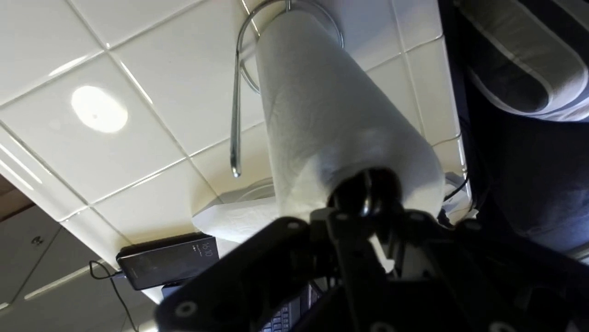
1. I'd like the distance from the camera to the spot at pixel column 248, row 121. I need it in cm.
I'd say 43.4 cm.
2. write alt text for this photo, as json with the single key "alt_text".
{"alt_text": "a wrist camera view of a black gripper by a white paper roll on a metal holder, above a white tiled surface"}
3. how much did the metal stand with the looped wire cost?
i can't tell what it cost from a photo.
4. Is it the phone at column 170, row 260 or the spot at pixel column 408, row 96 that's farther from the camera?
It would be the phone at column 170, row 260.
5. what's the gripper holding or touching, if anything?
it's right at the open end of a white paper roll, though it's hard to see whether it's actually gripping it.
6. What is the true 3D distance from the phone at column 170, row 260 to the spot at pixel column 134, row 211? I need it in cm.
Around 9.9 cm, point to point.
